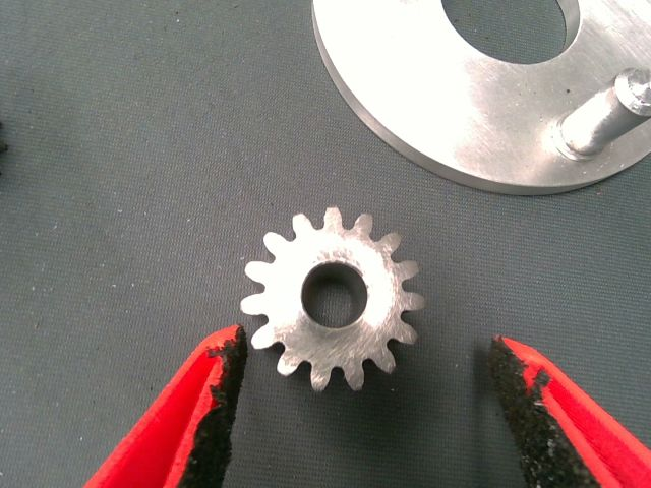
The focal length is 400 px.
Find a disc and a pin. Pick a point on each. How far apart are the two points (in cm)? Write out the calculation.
Disc: at (448, 102), depth ≈ 12.2 cm
Pin: at (601, 116), depth ≈ 10.7 cm
Offset in the image plane ≈ 3.9 cm
Depth offset = 12.2 − 10.7 = 1.5 cm
Distance = √(offset in the image plane² + depth offset²) = √(3.9² + 1.5²) = 4.2 cm
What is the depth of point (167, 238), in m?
0.11
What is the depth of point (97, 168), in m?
0.11
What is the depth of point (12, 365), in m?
0.10
